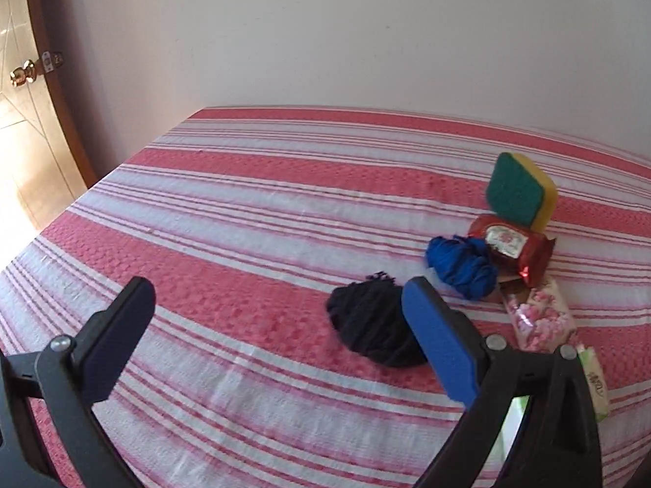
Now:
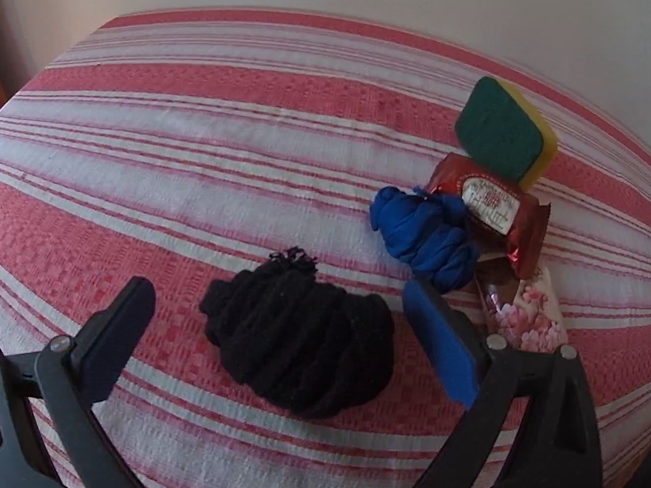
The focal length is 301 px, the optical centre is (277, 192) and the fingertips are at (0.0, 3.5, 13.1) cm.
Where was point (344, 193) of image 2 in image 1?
[408, 246]
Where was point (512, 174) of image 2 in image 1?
[525, 221]
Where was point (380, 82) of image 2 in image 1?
[430, 167]
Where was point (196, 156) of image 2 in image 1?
[303, 224]
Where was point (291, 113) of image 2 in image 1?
[367, 195]
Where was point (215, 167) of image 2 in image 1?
[318, 232]
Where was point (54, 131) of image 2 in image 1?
[174, 200]
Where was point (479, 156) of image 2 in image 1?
[502, 212]
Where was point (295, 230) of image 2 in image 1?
[377, 269]
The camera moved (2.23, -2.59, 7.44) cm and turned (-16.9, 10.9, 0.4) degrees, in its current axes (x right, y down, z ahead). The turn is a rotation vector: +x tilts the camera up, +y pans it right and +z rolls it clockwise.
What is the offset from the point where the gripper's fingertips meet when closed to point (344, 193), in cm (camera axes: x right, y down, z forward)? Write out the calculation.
Match in image 1: (408, 246)
Lens distortion: too large to triangulate
Depth ≈ 15.9 cm
Right of the camera = (x - centre x) × depth / focal length = (344 - 277) × 15.9 / 301 = 3.5 cm
Down from the camera = (y - centre y) × depth / focal length = (193 - 192) × 15.9 / 301 = 0.1 cm
Offset = (right, down, depth) - fingertips = (3.5, 0.1, 15.9) - (0.0, 3.5, 13.1) = (3.5, -3.4, 2.8) cm
If I closed now, would that point be between the fingertips? no
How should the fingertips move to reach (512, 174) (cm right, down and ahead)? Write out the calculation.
Match in image 1: (525, 221)
Lens distortion: too large to triangulate
Depth ≈ 14.0 cm
Right of the camera ≈ 14.1 cm
Down from the camera ≈ -1.1 cm
Offset = (right, down, depth) - fingertips = (14.1, -1.1, 14.0) - (0.0, 3.5, 13.1) = (14.1, -4.6, 0.9) cm
If I closed now, would that point be between the fingertips? no
